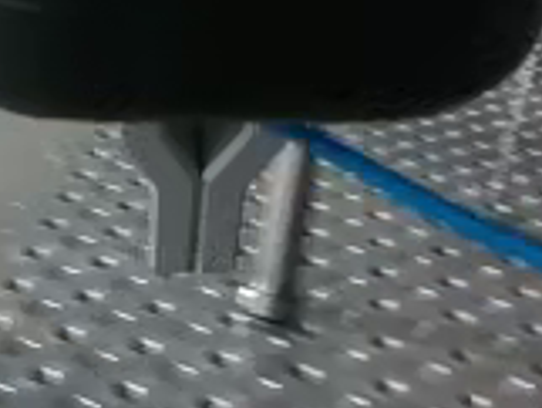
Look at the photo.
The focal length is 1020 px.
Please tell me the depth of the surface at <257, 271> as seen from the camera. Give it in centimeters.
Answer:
About 27.5 centimeters.
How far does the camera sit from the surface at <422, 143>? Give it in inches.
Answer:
About 16.3 inches.
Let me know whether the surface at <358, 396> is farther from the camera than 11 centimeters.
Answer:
Yes.
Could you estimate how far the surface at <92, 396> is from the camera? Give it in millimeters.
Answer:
About 233 millimeters.
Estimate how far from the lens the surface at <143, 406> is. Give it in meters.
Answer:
About 0.233 meters.
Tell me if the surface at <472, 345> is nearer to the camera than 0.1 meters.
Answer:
No.
